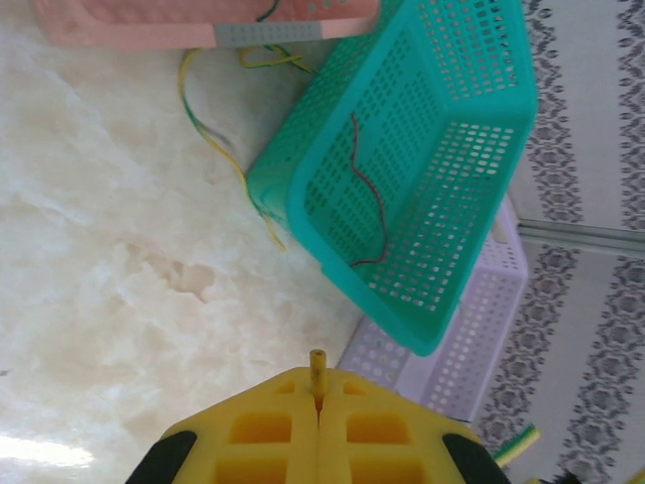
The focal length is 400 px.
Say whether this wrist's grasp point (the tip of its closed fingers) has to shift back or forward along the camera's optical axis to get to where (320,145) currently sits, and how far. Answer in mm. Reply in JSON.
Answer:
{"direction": "forward", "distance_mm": 141}

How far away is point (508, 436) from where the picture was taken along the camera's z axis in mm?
706

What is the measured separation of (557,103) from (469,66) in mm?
205

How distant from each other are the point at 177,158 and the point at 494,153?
0.36 metres

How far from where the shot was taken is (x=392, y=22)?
0.859 ft

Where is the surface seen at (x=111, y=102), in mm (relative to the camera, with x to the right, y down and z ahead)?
(-128, -90, 246)

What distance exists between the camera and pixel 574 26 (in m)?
0.47

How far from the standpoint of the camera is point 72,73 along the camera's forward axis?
22.9 cm

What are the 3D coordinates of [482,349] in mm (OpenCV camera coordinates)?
(259, 161, 613)

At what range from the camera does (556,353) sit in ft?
2.40

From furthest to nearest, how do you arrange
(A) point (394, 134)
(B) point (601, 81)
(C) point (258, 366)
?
(B) point (601, 81) → (A) point (394, 134) → (C) point (258, 366)

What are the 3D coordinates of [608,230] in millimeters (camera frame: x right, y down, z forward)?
(565, -29, 757)

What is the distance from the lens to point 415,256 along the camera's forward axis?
1.447 feet

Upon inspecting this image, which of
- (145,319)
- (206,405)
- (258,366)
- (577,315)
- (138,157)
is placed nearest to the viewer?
(138,157)

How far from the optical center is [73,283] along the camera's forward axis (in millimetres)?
248

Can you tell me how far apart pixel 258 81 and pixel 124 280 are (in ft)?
0.61

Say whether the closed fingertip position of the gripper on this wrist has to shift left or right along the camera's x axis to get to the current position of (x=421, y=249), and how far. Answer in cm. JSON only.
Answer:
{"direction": "right", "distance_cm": 11.7}

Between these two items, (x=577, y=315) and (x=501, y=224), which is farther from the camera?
(x=577, y=315)

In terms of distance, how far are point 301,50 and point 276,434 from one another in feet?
1.11

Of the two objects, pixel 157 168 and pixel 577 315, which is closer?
pixel 157 168

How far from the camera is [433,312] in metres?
0.40

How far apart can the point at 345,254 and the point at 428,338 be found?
12.1 cm

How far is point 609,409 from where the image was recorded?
648 mm

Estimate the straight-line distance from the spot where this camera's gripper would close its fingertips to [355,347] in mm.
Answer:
373

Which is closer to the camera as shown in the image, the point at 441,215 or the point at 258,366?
the point at 258,366

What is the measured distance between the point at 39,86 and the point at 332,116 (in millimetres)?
165

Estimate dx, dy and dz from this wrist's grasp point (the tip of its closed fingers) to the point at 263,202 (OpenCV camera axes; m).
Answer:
(-0.040, -0.067, 0.205)
